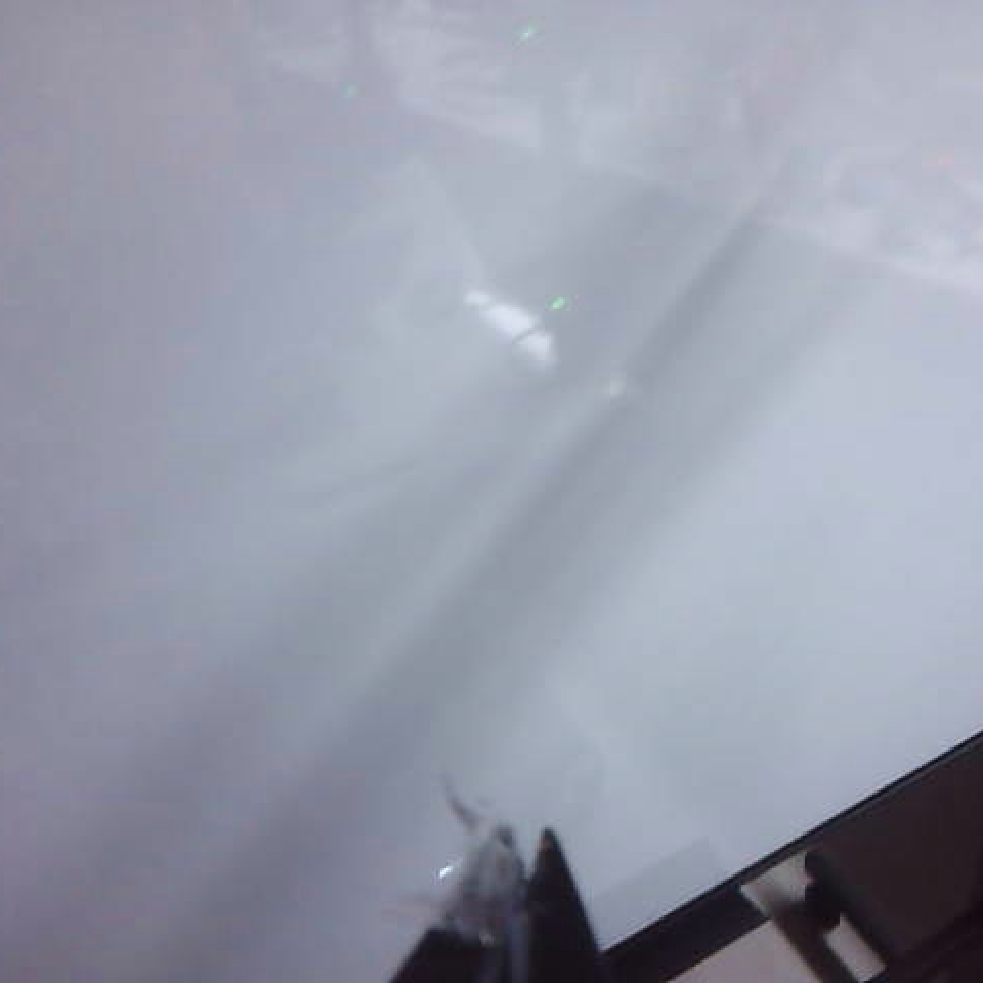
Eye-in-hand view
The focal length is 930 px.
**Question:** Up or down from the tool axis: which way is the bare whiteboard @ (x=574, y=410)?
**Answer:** down

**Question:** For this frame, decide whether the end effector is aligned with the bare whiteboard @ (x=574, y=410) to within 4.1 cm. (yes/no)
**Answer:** no

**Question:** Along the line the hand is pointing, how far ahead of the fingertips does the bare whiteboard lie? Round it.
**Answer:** 29 cm

